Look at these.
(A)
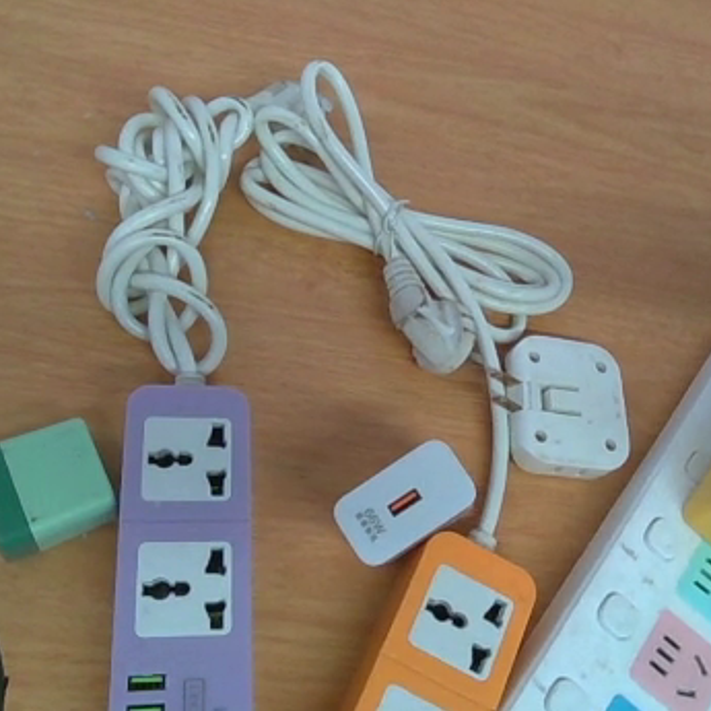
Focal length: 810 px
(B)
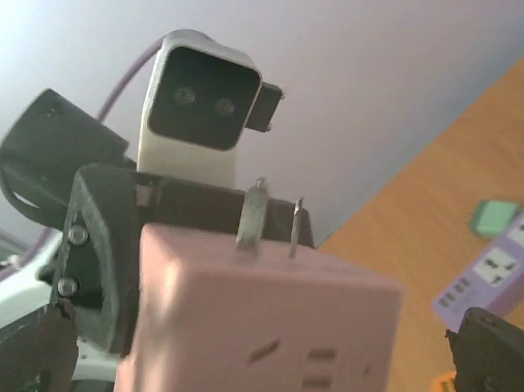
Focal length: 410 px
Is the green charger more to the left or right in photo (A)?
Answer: left
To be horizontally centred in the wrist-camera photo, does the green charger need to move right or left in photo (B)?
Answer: left
